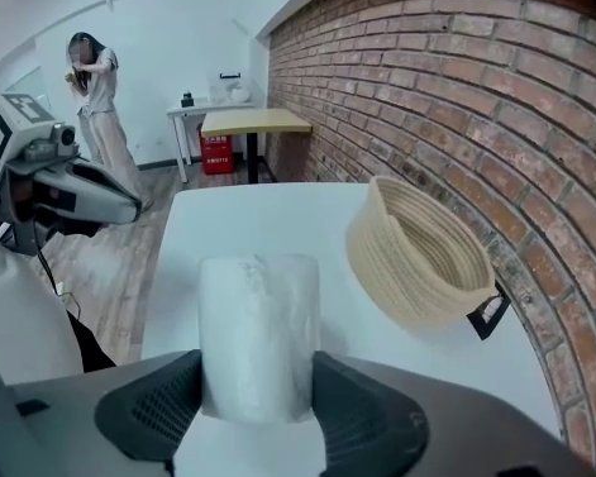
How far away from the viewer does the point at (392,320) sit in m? 0.210
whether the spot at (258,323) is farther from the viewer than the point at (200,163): No
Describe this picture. A gripper holds a white object over a white table with a woven basket on it, beside a brick wall, while a person stands in the background.
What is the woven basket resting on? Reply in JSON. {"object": "woven basket", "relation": "on", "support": "white table"}
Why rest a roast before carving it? Resting lets the meat hold on to more of its juices when it is cut.
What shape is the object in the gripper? Roughly cylindrical
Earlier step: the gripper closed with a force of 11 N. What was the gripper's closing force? The gripper closed with a force of 11 N.
